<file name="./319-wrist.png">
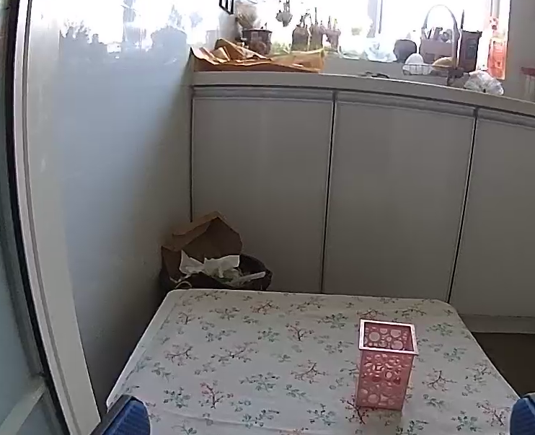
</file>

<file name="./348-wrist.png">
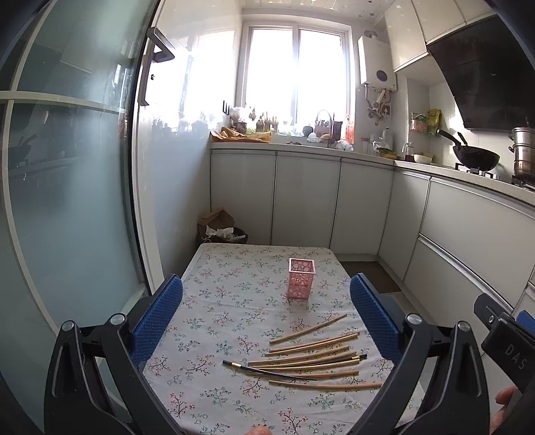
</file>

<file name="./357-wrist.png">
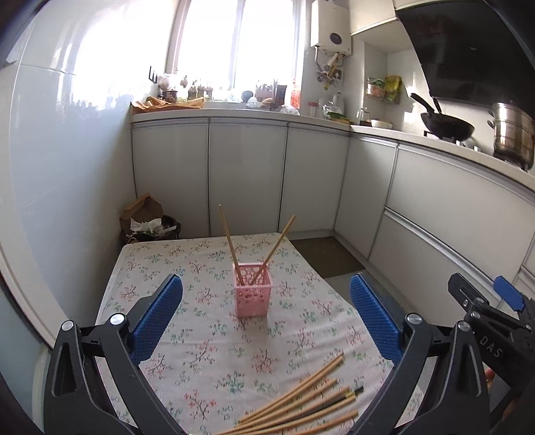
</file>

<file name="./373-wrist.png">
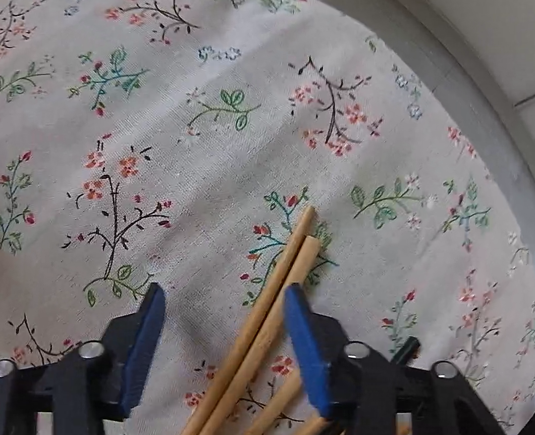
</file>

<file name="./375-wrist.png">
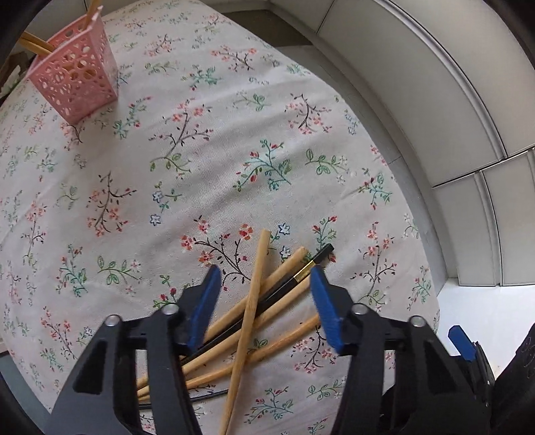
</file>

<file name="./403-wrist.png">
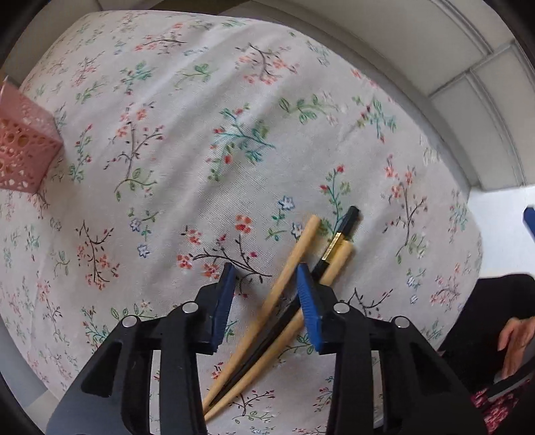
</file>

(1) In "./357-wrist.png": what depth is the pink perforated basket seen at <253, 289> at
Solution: Roughly 378 mm.
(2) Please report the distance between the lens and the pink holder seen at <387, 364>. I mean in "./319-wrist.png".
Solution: Roughly 534 mm.
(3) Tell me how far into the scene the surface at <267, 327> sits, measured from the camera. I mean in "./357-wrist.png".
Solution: Roughly 397 mm.
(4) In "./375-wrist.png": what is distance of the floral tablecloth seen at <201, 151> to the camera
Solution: Roughly 156 mm.
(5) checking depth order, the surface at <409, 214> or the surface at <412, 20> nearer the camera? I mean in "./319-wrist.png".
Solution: The surface at <409, 214>.
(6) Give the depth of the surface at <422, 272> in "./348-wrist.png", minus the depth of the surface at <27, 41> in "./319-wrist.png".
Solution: 501 mm.
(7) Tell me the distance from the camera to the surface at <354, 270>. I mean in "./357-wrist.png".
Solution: Roughly 1087 mm.
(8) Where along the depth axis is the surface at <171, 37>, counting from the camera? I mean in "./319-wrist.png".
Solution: Roughly 1011 mm.
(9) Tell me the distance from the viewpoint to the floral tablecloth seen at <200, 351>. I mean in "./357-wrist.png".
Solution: Roughly 322 mm.
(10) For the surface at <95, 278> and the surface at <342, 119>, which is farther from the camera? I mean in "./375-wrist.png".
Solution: The surface at <342, 119>.
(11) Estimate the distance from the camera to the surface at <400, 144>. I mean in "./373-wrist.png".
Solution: Roughly 151 mm.
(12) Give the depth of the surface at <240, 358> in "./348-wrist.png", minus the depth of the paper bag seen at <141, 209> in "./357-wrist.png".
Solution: -435 mm.
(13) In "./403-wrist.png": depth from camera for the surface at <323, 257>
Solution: Roughly 125 mm.
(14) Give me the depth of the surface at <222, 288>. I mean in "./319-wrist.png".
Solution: Roughly 1000 mm.
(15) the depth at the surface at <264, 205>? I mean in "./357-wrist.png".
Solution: Roughly 1147 mm.
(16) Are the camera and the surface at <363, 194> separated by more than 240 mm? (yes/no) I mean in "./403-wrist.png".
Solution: No.
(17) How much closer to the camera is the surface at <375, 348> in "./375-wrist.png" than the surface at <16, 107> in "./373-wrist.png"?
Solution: 70 mm.
